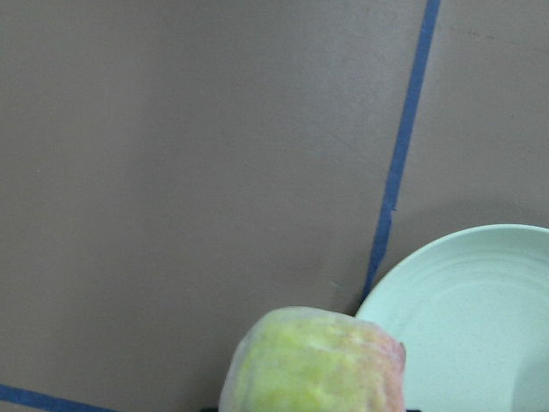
(1) Depth of the spot at <240, 24> from the viewer?
Solution: 11.9 inches, roughly.
(2) depth of the spot at <362, 31>
Solution: Looks like 12.0 inches.
(3) From this vantage point, how far off is the spot at <116, 61>?
Solution: About 11.6 inches from the camera.
(4) Camera distance of the spot at <471, 381>?
Solution: Close to 10.7 inches.
(5) What depth does the camera see the spot at <364, 168> at?
Solution: I'd say 11.5 inches.
(6) Say the depth of the spot at <190, 331>.
Solution: I'd say 10.9 inches.
(7) how far away is the spot at <364, 168> from the spot at <116, 61>
Solution: About 7.7 inches, straight-line.
(8) Can you estimate how far the spot at <181, 134> is from the spot at <471, 381>?
Solution: It comes to 10.3 inches.
